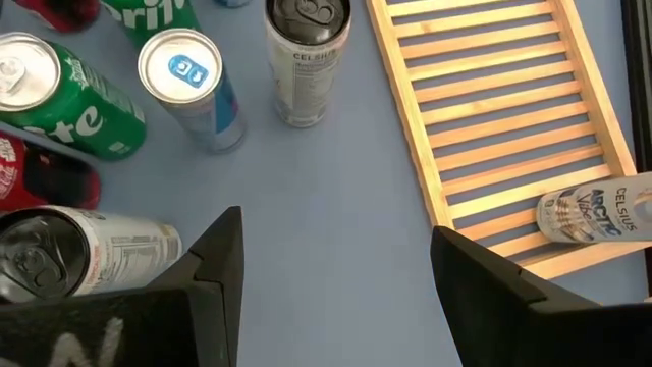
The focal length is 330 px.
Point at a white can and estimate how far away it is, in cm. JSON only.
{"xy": [598, 212], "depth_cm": 29.3}
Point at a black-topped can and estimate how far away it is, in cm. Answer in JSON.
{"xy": [309, 23], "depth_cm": 20.6}
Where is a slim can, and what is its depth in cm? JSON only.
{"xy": [181, 71], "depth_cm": 20.9}
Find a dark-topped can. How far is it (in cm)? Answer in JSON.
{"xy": [75, 253], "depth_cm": 16.8}
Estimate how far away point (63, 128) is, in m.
0.23
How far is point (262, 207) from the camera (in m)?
0.33
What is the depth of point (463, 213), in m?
0.36
